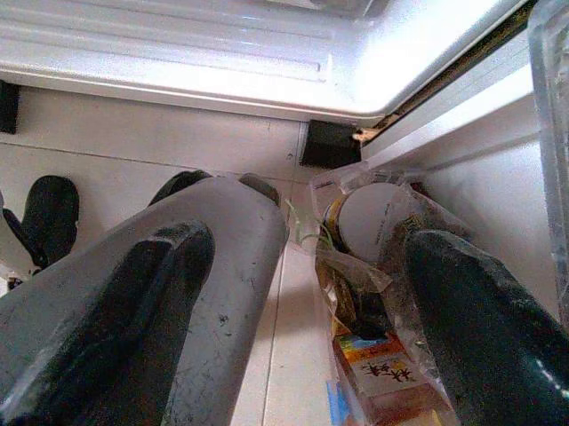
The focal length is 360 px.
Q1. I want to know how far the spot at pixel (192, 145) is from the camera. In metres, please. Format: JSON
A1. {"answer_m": 0.585}

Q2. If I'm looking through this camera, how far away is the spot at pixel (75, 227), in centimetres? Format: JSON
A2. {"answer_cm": 58.3}

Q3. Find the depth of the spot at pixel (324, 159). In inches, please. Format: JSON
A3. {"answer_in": 22.8}

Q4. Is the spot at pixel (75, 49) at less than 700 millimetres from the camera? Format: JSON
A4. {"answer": true}

